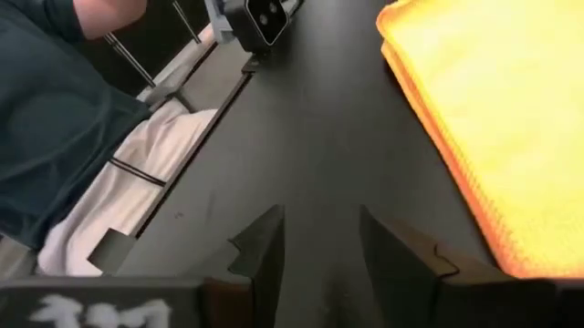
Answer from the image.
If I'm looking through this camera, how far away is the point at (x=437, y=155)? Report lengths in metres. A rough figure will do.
The camera is 0.15 metres from the point at (x=437, y=155).
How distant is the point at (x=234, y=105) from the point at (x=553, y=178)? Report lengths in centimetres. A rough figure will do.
Close to 20 centimetres.
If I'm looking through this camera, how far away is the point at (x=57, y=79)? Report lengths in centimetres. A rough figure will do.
It's about 62 centimetres away.
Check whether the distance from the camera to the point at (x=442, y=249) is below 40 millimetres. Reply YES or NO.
NO.
